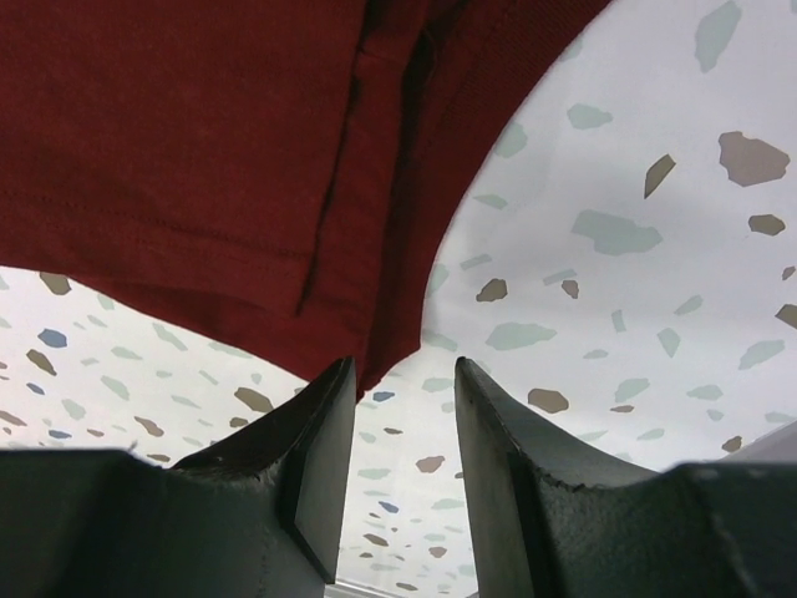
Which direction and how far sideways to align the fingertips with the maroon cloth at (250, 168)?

It comes to 1.7 inches left.

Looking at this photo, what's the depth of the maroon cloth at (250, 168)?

5.4 inches, roughly.

